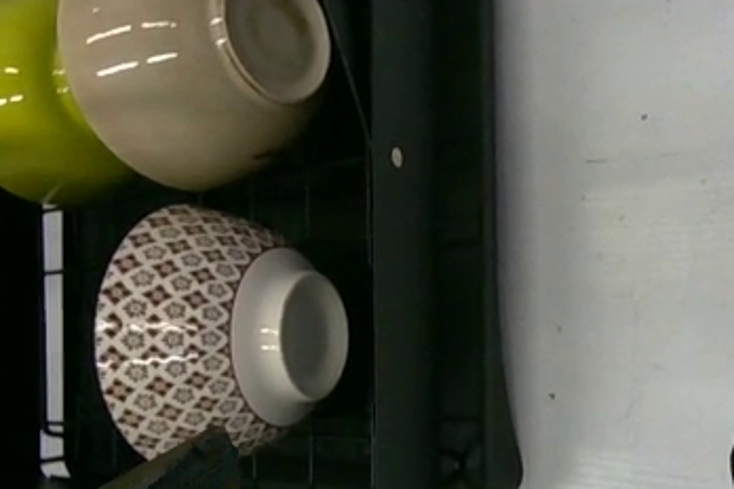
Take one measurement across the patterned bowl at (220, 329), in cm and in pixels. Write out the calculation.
True size: about 9.9 cm
Edge pixels: (95, 330), (346, 330)
Apparent size = 346 - 95 = 251 px
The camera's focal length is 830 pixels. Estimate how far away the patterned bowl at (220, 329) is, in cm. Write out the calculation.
Distance from the camera = focal length * true size / apparent size = 830 * 9.9 / 251 = 32.7 cm
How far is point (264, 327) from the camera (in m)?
0.317
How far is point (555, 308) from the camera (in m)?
0.388
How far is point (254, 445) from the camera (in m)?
0.342
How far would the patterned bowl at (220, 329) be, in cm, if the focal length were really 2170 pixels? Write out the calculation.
Distance from the camera = focal length * true size / apparent size = 2170 * 9.9 / 251 = 85.6 cm
